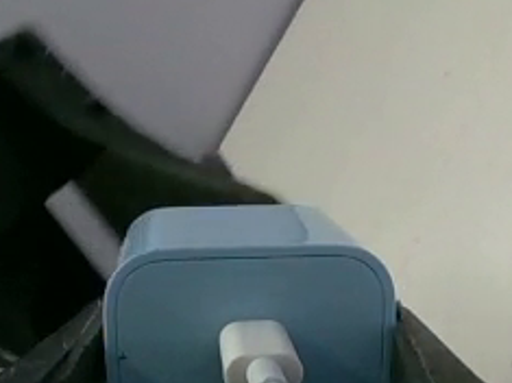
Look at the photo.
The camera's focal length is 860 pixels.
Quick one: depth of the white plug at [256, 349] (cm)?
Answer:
11.9
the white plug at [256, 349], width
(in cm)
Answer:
1.0
